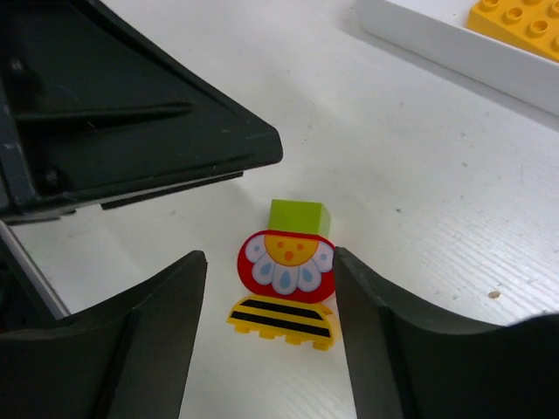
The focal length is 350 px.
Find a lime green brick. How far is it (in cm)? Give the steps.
Location: (290, 216)
Endpoints: (297, 232), (302, 201)
Size in pixels = sqrt((302 - 297)^2 + (232 - 201)^2) = 31 px
True size: about 1.9 cm
Depth = focal length * true size / size in pixels = 350 * 1.9 / 31 = 21.5 cm
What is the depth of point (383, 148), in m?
0.230
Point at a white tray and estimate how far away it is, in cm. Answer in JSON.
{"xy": [428, 28], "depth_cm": 20.7}
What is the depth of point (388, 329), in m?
0.078
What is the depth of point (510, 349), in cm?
4.1
